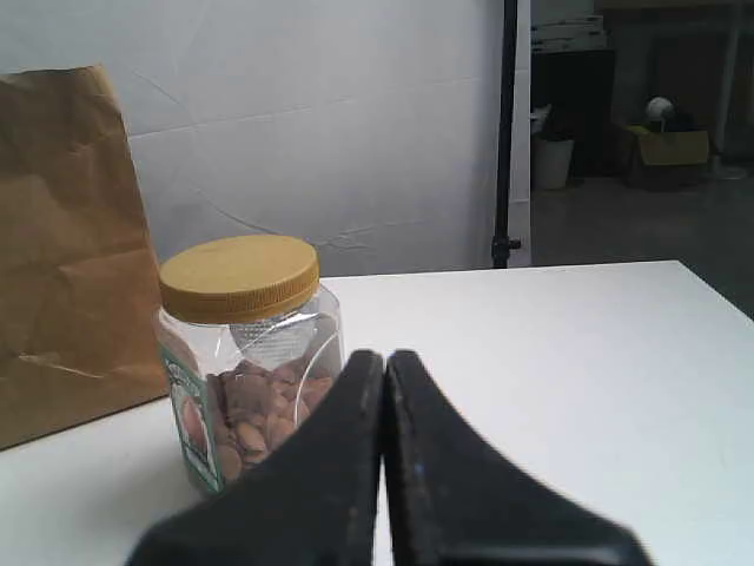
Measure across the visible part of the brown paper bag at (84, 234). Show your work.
True size ~ 27.0 cm
Endpoints: (84, 67), (84, 422)
Apparent size = 422 - 67 = 355 px
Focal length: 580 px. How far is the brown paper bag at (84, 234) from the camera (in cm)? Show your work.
Distance from the camera = focal length * true size / apparent size = 580 * 27.0 / 355 = 44.1 cm
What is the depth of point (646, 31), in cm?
296.7
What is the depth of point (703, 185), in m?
3.12
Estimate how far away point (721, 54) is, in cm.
297.4
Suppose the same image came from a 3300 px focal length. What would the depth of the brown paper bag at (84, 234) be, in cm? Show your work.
Distance from the camera = focal length * true size / apparent size = 3300 * 27.0 / 355 = 251.0 cm
